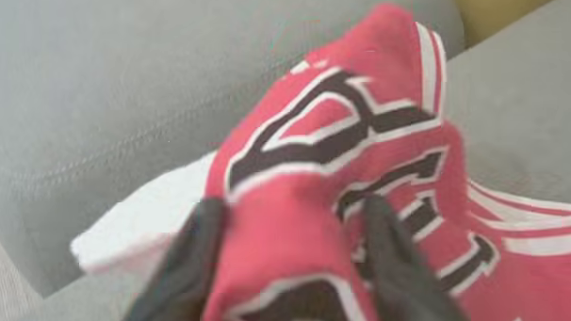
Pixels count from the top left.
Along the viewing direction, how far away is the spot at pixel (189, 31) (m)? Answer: 0.49 meters
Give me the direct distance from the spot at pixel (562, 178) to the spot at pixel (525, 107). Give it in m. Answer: 0.07 meters
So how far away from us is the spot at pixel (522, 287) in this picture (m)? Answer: 0.19 meters
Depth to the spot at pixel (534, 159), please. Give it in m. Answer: 0.27 meters
